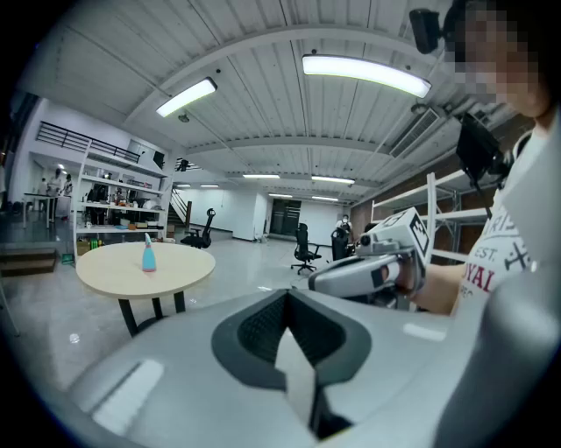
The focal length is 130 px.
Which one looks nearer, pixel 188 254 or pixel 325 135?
pixel 188 254

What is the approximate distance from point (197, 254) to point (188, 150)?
3.670 m

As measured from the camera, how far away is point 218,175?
458.9 cm

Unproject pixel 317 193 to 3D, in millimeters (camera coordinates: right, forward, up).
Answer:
(1338, 5009, 1171)

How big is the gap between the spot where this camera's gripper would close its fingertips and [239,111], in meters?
2.691

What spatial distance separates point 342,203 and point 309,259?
3147 mm

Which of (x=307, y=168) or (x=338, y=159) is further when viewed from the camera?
(x=307, y=168)

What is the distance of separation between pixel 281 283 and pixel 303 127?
9.590 feet

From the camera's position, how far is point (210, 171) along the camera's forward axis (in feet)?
14.031

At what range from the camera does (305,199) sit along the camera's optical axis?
517.2cm

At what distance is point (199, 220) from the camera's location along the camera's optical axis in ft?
18.231

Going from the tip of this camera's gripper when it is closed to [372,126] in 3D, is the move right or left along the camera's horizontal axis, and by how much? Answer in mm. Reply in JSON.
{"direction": "right", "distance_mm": 1462}

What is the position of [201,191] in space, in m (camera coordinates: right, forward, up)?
(-3.862, 5.523, 1.528)

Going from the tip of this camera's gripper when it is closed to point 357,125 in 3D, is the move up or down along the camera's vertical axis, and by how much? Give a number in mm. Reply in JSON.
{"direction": "up", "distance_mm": 1706}

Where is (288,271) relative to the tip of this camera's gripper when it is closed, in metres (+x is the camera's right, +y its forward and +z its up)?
(0.113, 2.818, -1.056)

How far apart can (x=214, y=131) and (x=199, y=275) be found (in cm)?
297.2

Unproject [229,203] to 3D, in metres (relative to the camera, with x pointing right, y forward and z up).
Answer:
(-2.282, 5.283, 0.852)

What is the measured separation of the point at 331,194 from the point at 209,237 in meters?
4.429

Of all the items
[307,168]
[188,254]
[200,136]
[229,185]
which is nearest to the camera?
[188,254]

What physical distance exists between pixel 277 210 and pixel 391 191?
405.7 centimetres

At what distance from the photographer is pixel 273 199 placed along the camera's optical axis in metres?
5.443

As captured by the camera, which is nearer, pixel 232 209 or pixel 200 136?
pixel 200 136

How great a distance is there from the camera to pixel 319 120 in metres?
1.844

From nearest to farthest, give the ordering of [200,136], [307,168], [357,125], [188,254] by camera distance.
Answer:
[188,254], [357,125], [200,136], [307,168]

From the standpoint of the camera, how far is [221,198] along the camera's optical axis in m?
5.339

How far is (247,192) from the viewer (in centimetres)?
515.4

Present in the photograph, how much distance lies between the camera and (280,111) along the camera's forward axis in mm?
1760
